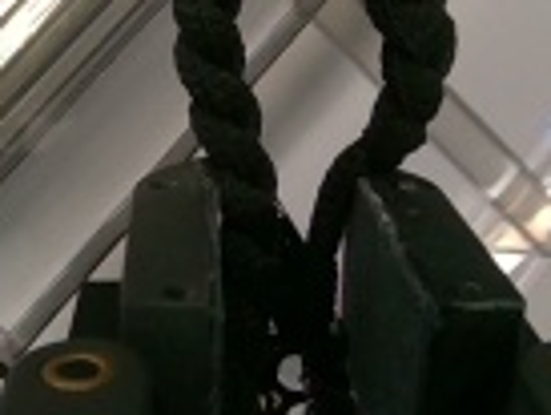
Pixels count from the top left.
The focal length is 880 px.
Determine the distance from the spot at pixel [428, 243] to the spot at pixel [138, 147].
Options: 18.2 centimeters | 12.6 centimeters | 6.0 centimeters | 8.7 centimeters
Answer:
12.6 centimeters
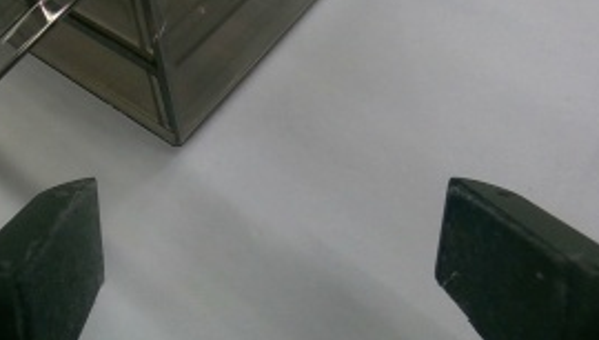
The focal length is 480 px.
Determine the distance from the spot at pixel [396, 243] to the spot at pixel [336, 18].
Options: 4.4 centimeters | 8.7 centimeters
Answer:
8.7 centimeters
